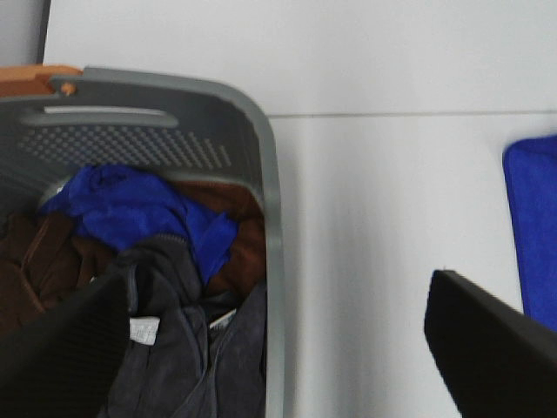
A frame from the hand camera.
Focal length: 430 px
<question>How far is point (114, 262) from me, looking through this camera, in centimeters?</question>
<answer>The depth is 37.9 centimeters.</answer>
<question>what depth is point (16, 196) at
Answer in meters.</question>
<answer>The camera is 0.409 meters from point (16, 196).</answer>
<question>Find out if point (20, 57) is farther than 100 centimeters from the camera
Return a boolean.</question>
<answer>false</answer>
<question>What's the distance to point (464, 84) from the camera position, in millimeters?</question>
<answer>Approximately 458 millimeters.</answer>
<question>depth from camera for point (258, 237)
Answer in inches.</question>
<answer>Close to 16.1 inches.</answer>
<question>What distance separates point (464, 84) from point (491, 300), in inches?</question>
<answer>It comes to 16.2 inches.</answer>
